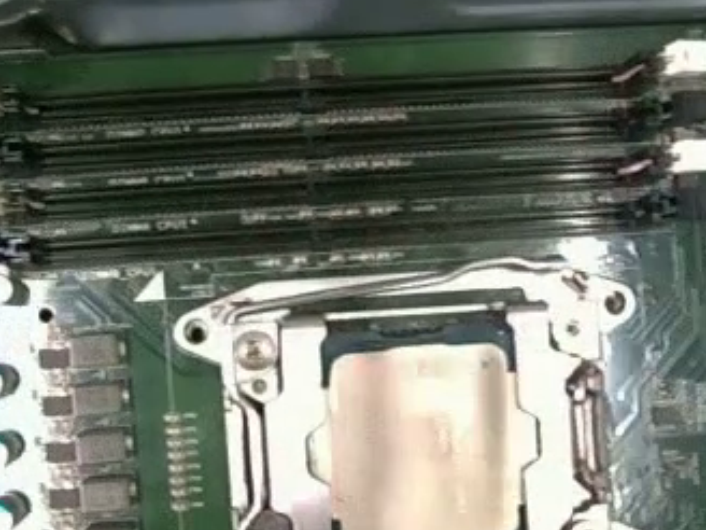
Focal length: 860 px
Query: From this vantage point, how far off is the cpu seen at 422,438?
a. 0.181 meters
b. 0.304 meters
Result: a. 0.181 meters
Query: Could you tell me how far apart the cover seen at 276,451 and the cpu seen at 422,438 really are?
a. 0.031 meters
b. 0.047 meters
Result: a. 0.031 meters
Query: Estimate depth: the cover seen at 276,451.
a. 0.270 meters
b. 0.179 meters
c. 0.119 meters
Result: b. 0.179 meters
